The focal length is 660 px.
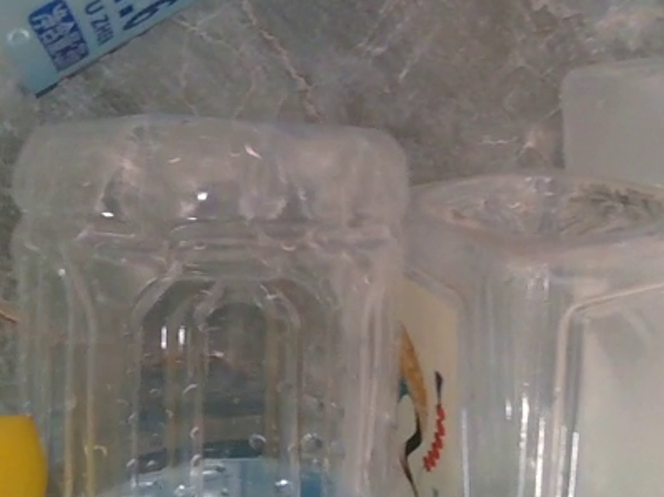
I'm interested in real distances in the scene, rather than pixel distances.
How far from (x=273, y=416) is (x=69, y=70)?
72mm

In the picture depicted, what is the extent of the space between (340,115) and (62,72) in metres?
0.070

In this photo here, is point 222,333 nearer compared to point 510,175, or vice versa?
point 222,333

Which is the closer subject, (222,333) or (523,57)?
(222,333)

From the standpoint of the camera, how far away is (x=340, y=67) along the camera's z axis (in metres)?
0.147

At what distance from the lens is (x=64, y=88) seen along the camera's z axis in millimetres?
127

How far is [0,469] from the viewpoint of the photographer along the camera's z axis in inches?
3.48

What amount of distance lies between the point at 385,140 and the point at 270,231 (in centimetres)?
4.0

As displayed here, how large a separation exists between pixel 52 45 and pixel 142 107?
5.0cm

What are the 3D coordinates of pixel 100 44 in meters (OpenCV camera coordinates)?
(-0.032, -0.028, 0.090)

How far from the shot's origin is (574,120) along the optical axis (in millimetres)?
174

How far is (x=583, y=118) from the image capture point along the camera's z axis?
0.575ft

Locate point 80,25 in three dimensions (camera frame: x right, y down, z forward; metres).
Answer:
(-0.032, -0.028, 0.082)

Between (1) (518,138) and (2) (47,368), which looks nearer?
(2) (47,368)

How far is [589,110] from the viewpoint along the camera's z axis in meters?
0.176

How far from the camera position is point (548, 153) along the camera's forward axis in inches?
6.79

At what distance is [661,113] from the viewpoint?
0.185 metres

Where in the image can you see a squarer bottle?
(569, 366)

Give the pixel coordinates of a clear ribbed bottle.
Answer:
(212, 366)
